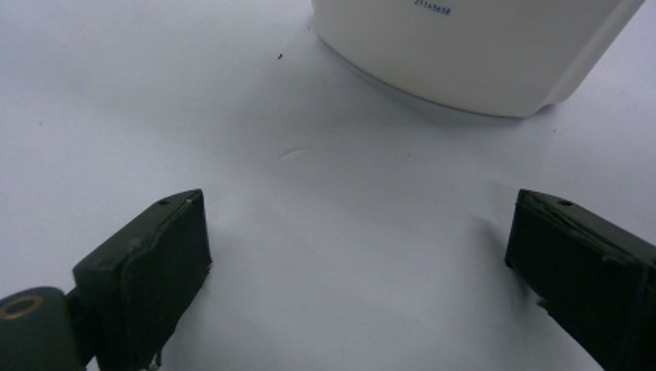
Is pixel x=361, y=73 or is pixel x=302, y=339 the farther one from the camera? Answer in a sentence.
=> The more distant is pixel x=361, y=73.
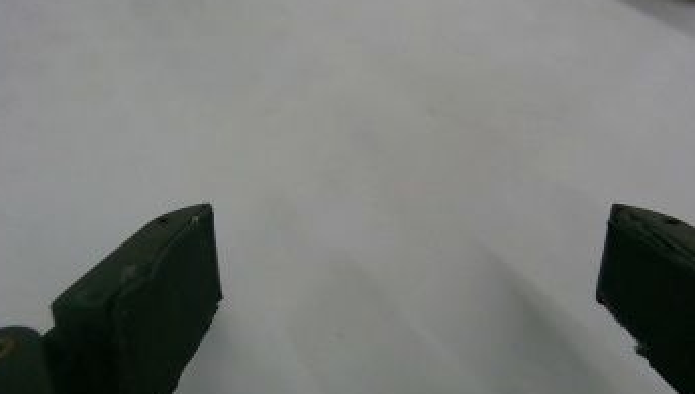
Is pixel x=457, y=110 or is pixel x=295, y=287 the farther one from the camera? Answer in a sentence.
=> The more distant is pixel x=457, y=110.
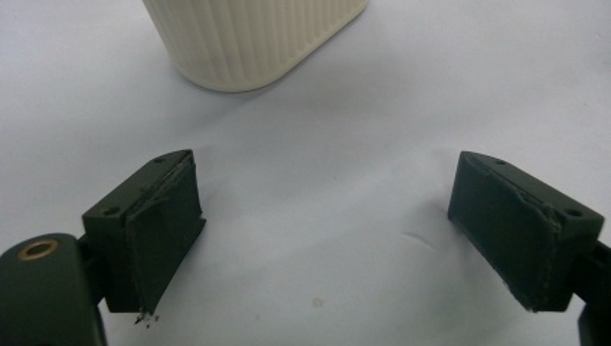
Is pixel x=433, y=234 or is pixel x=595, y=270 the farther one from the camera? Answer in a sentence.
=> The more distant is pixel x=433, y=234.
